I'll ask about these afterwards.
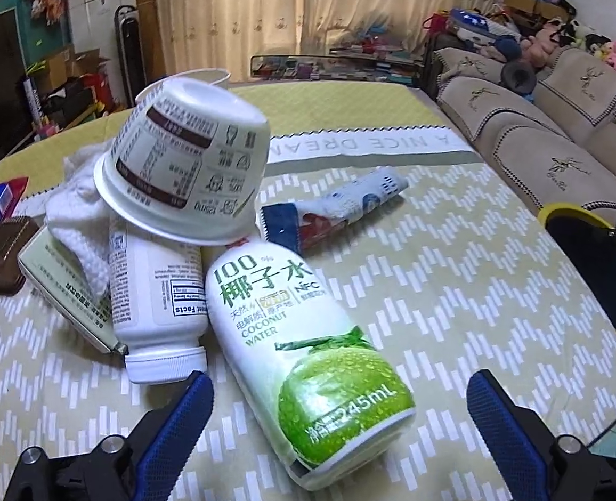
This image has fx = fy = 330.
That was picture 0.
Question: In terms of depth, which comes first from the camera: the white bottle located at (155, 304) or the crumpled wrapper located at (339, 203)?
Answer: The white bottle.

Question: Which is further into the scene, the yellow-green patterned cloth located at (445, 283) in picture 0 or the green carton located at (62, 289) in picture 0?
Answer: The yellow-green patterned cloth.

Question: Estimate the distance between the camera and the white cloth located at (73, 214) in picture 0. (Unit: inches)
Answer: ~5.3 inches.

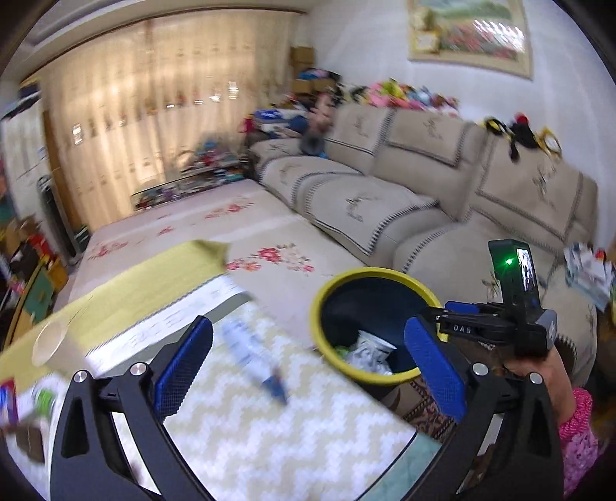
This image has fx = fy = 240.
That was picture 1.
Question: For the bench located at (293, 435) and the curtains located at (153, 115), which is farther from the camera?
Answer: The curtains.

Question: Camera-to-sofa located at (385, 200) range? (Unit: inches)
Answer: ~44.6 inches.

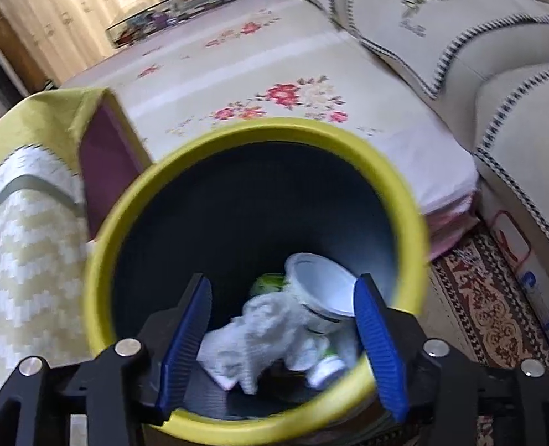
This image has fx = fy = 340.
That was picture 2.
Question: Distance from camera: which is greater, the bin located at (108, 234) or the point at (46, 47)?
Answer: The point at (46, 47).

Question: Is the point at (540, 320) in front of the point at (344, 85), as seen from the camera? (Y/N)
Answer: Y.

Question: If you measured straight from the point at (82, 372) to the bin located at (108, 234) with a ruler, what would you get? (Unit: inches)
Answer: ~7.6 inches.

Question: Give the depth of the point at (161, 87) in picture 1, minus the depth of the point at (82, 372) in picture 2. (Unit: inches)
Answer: 63.6 inches.

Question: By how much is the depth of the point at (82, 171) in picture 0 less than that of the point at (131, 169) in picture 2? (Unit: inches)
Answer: 15.5 inches.

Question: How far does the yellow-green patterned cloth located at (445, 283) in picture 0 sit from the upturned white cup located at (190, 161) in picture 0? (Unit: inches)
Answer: ~6.4 inches.

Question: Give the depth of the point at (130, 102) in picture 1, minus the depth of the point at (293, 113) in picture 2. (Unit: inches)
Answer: 21.9 inches.

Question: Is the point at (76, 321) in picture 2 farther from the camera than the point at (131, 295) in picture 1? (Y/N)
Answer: N.

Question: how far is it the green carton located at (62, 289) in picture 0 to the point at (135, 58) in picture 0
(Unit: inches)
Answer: ~94.5 inches.

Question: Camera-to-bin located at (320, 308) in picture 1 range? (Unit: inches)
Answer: ~14.9 inches.

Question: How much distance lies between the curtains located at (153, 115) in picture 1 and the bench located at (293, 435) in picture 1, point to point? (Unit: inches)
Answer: ~112.5 inches.

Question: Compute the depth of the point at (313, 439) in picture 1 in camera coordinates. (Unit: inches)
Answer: ~7.0 inches.

